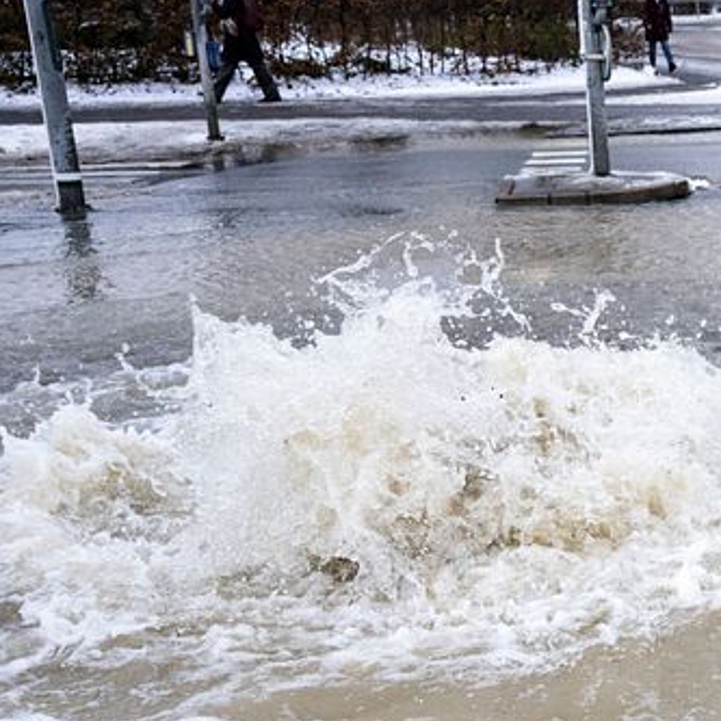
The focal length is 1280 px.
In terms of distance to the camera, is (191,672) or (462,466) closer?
(191,672)

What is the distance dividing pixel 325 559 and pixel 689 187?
8300mm

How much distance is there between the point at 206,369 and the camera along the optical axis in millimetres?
4849

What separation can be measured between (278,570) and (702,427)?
1643 millimetres

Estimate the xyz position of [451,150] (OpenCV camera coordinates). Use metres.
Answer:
(1.15, -2.66, 16.16)

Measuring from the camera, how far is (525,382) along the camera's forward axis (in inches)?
191

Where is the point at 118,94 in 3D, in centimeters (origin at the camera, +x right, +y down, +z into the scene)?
(-470, -517, 2514)

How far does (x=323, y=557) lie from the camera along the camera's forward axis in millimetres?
4105

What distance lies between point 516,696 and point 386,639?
516 millimetres

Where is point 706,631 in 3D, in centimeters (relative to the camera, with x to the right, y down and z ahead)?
(94, 74, 345)

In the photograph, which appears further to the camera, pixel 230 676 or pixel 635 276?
pixel 635 276

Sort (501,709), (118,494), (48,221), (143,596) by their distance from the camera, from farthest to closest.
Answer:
1. (48,221)
2. (118,494)
3. (143,596)
4. (501,709)

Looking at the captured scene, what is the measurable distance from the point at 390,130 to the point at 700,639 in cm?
1605

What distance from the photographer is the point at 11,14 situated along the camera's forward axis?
24546mm

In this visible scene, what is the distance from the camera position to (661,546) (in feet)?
13.0

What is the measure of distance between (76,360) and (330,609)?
336 centimetres

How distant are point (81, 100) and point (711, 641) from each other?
22.7 metres

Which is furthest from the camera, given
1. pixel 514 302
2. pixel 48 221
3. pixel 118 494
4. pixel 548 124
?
pixel 548 124

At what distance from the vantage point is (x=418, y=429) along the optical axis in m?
4.30

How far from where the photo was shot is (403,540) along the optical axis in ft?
13.4

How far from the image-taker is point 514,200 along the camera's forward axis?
11.2 meters

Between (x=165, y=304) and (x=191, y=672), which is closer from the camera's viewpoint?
(x=191, y=672)

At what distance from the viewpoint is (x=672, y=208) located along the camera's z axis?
10581mm
